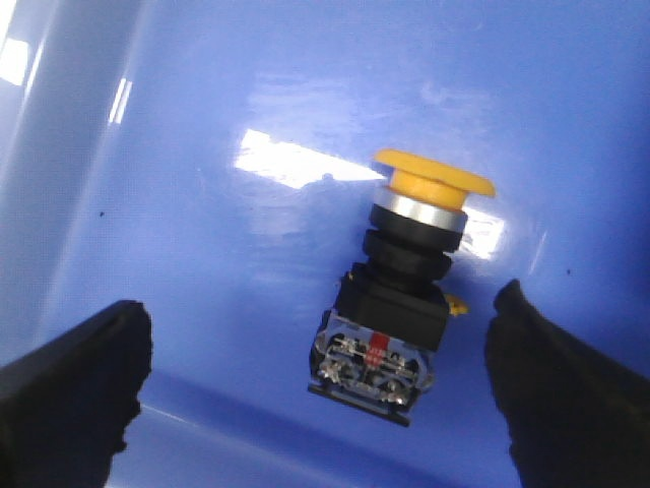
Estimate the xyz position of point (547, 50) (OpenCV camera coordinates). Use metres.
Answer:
(0.076, -0.058, 0.171)

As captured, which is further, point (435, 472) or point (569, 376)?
point (435, 472)

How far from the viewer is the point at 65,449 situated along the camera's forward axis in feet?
0.25

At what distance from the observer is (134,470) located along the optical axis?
16.3 cm

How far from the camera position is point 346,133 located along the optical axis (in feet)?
0.58

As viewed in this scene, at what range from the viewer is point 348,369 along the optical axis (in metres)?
0.15

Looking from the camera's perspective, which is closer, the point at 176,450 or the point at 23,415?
the point at 23,415

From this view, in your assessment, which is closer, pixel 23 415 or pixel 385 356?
pixel 23 415

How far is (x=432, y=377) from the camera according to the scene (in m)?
0.15

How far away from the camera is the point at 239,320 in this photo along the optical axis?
184 millimetres

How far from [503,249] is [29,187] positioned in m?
0.16

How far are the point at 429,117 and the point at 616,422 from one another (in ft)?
0.40

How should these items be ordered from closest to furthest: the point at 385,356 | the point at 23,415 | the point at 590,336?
the point at 23,415, the point at 385,356, the point at 590,336

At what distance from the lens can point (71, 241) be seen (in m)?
0.19

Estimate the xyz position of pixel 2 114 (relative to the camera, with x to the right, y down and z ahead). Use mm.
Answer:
(-102, -34, 158)

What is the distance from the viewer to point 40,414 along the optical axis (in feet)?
0.23

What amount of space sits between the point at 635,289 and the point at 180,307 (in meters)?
0.16

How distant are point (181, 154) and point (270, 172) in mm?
34

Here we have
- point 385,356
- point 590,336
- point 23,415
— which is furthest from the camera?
point 590,336

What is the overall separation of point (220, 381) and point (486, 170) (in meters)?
0.12

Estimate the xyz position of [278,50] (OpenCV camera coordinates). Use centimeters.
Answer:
(-1.7, -6.0, 17.7)

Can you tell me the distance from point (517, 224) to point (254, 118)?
0.329 feet

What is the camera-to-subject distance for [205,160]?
0.603 ft
